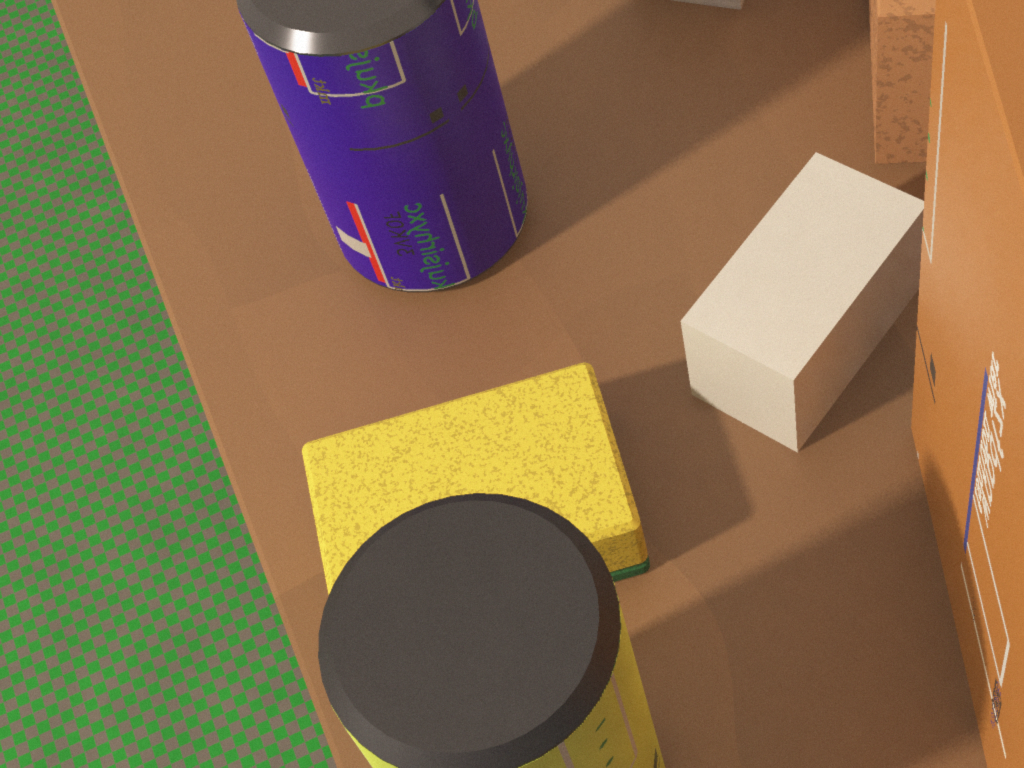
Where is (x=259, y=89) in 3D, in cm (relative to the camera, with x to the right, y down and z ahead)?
(-9.3, -10.8, 62.2)

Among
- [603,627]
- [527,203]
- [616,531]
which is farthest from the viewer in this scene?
[527,203]

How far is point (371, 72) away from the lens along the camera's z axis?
467 mm

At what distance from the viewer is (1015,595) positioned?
0.363 meters

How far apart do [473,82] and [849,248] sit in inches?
4.72

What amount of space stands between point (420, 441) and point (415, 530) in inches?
4.78

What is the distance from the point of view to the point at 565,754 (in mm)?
352

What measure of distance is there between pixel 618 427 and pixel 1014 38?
0.229 metres

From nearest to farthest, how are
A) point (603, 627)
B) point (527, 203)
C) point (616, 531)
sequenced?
point (603, 627), point (616, 531), point (527, 203)

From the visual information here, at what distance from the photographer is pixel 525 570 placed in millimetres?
363

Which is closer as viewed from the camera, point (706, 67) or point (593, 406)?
point (593, 406)

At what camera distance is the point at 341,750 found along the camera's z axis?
48.0 cm

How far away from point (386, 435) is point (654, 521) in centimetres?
8.3

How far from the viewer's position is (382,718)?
1.152ft

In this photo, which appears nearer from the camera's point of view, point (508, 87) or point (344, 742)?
point (344, 742)

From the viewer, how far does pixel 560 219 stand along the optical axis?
567 millimetres

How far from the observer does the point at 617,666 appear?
35.6cm

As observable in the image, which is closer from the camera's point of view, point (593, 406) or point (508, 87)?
point (593, 406)

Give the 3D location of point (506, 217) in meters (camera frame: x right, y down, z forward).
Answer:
(-0.002, -0.054, 0.547)

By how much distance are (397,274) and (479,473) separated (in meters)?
0.093

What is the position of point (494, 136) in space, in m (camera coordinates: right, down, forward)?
(-0.005, -0.076, 0.520)

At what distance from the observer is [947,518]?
452mm

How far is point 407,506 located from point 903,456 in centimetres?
14.7
